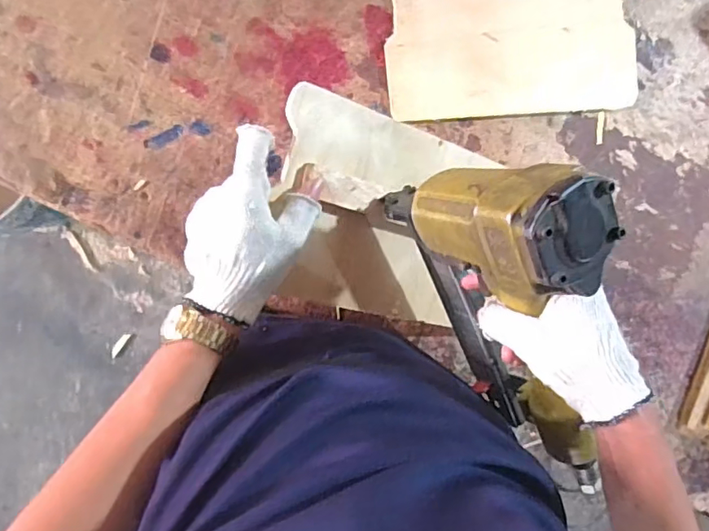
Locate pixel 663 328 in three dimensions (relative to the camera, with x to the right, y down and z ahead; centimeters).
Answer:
(38.3, 7.9, 64.4)

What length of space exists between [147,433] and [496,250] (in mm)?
264

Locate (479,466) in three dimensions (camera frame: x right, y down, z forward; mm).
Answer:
(79, 126, 336)

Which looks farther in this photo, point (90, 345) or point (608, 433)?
point (90, 345)

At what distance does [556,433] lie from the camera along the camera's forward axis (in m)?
0.429

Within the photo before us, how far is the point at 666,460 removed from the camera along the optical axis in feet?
1.128

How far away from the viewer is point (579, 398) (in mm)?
360

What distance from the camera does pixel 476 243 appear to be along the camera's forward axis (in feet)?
1.156

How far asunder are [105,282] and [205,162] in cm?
81.1

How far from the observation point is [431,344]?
613 mm

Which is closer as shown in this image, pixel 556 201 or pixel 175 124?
pixel 556 201

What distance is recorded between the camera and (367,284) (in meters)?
0.543

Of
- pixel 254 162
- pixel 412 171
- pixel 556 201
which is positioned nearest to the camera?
pixel 556 201

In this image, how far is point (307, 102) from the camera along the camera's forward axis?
0.484 metres

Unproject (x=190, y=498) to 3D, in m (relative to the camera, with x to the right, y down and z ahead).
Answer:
(-0.094, 0.136, 0.328)

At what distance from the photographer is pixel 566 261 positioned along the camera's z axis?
0.306 m

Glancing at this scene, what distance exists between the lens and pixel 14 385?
1.265m

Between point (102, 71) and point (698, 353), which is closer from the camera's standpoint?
point (102, 71)

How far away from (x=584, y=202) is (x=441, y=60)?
344mm

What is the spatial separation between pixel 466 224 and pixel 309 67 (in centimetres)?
31.8

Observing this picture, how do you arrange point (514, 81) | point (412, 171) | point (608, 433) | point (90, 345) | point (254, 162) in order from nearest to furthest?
point (608, 433) < point (254, 162) < point (412, 171) < point (514, 81) < point (90, 345)

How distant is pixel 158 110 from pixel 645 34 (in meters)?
0.549

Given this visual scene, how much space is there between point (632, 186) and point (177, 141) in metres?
0.510
